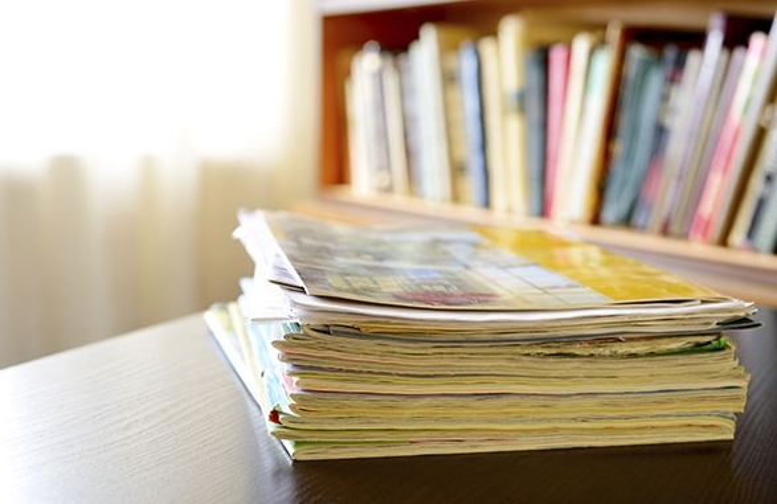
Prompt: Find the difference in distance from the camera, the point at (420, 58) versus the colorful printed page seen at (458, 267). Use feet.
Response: 2.3

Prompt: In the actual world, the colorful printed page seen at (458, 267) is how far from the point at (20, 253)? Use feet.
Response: 2.2

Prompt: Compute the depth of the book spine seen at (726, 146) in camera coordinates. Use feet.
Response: 3.9

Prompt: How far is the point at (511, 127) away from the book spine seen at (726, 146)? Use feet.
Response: 0.9

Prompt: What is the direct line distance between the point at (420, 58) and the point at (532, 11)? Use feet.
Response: 0.5

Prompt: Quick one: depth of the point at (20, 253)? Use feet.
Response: 4.4

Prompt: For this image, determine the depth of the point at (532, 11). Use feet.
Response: 4.9

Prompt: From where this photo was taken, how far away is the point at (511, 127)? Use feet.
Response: 4.6

